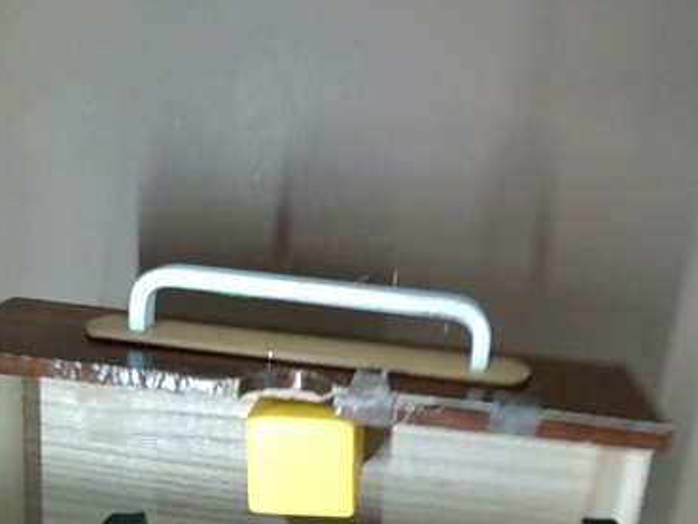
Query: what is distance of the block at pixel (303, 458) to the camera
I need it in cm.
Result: approx. 33.8 cm
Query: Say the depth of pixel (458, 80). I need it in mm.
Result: approx. 446 mm
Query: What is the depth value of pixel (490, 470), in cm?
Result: approx. 38.1 cm
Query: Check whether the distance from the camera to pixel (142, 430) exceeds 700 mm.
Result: no
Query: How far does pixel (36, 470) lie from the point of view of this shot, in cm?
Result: approx. 41.1 cm
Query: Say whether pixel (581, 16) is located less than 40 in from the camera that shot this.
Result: yes
